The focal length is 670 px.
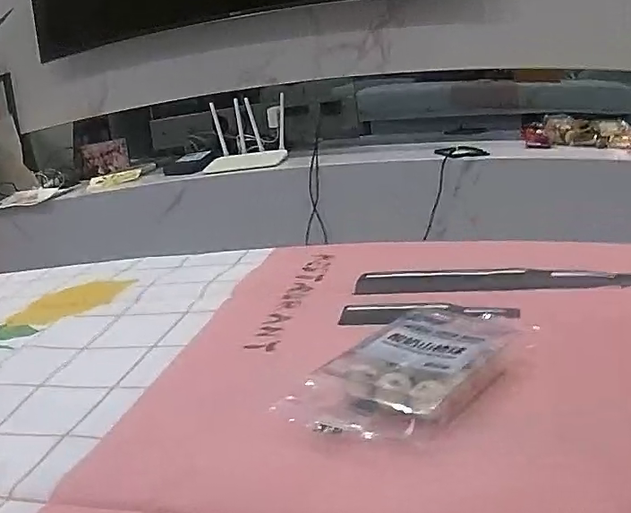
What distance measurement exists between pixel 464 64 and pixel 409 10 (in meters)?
0.187

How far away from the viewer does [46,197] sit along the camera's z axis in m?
1.711

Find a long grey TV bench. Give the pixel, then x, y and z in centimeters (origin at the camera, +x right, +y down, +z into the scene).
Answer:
[558, 199], at (50.9, -13.6, 136.4)

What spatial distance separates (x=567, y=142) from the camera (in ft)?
4.865

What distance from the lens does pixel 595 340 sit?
1.002 feet

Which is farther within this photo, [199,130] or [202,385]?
[199,130]

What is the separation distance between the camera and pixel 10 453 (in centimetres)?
27.1

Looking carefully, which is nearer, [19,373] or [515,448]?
[515,448]

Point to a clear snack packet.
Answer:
(404, 377)

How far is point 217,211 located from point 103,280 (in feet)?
3.510

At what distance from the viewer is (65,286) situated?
0.506 metres

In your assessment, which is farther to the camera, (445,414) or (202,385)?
(202,385)

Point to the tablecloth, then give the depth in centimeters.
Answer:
(574,444), 22.7 centimeters

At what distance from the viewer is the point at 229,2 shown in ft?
5.149

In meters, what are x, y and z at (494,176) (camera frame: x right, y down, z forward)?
(0.372, -0.177, 1.387)

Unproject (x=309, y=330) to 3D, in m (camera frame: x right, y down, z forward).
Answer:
(-0.003, 0.039, 0.354)

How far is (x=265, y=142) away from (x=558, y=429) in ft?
4.963

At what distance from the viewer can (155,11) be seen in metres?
1.616

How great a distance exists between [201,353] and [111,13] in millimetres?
1545

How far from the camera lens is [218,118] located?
1.742m
